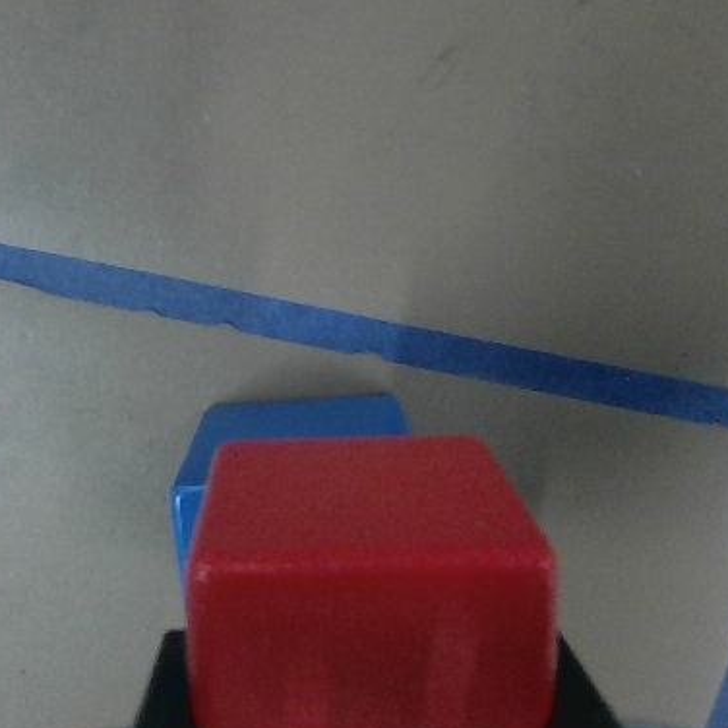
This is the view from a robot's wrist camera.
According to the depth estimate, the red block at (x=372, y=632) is 0.121 m from the camera.
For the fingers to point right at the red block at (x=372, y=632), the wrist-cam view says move up.
